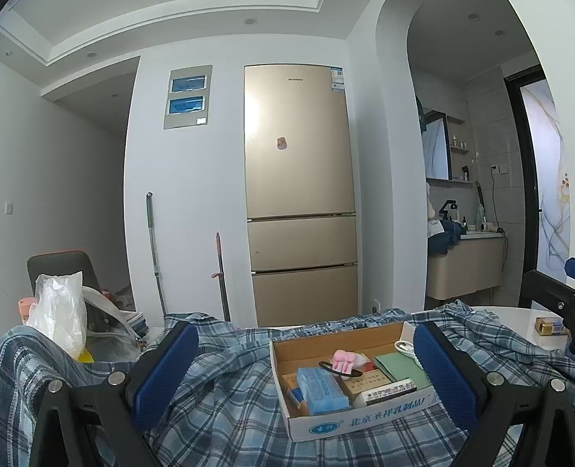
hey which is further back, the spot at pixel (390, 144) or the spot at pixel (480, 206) The spot at pixel (480, 206)
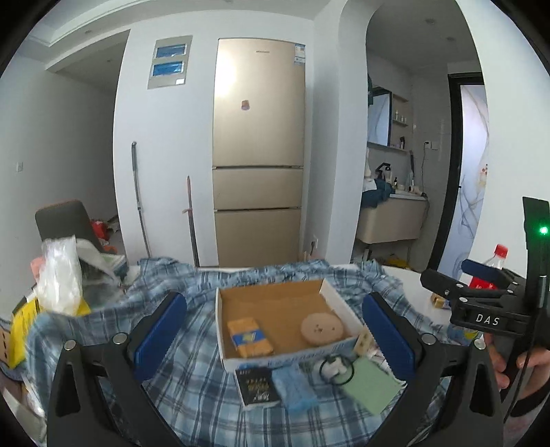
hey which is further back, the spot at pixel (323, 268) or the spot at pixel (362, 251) The spot at pixel (362, 251)
